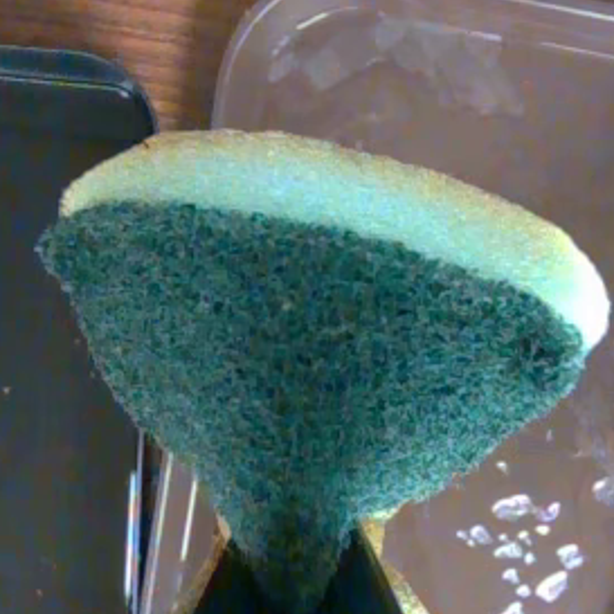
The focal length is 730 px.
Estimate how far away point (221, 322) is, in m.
0.07
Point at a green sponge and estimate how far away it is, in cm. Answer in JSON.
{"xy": [345, 315], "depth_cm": 6.9}
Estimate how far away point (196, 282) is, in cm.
7.1
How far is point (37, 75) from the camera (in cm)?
25.5
